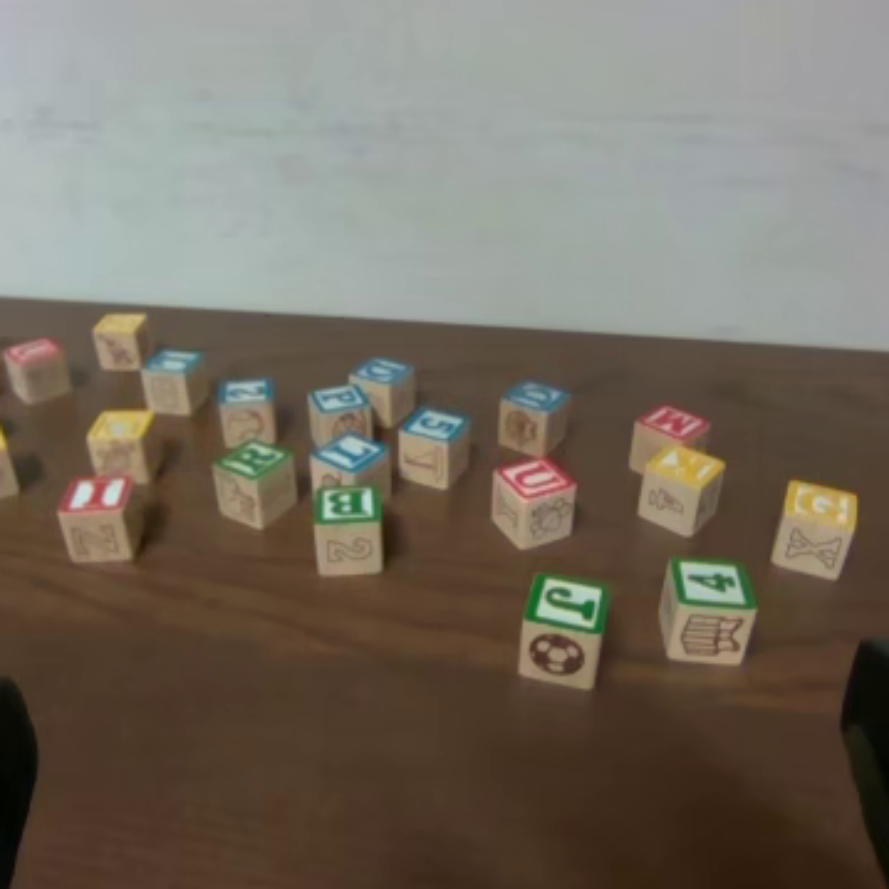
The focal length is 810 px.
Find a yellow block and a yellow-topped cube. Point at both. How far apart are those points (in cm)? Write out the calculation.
Yellow block: pixel (815, 503), depth ≈ 37.0 cm
Yellow-topped cube: pixel (679, 496), depth ≈ 39.1 cm
Offset in the image plane ≈ 5.7 cm
Depth offset = 39.1 - 37.0 = 2.1 cm
Distance = √(offset in the image plane² + depth offset²) = √(5.7² + 2.1²) = 6.1 cm
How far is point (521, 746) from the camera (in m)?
0.293
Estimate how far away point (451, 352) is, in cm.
58.3
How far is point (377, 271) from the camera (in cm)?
62.0
